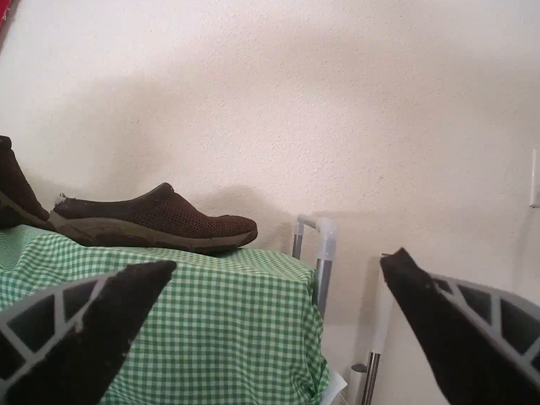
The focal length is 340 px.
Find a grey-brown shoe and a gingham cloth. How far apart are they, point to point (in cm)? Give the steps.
Grey-brown shoe: pixel (159, 217), depth: about 40.1 cm
Gingham cloth: pixel (225, 356), depth: about 24.8 cm
Gap across the image: about 13.2 cm
Depth gap = 40.1 - 24.8 = 15.3 cm
Distance = sqrt(gap across the image^2 + depth gap^2) = sqrt(13.2^2 + 15.3^2) = 20.2 cm
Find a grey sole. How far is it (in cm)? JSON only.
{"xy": [90, 230], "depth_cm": 36.6}
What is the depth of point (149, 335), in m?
0.243
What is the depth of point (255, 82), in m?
0.624
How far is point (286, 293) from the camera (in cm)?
26.3
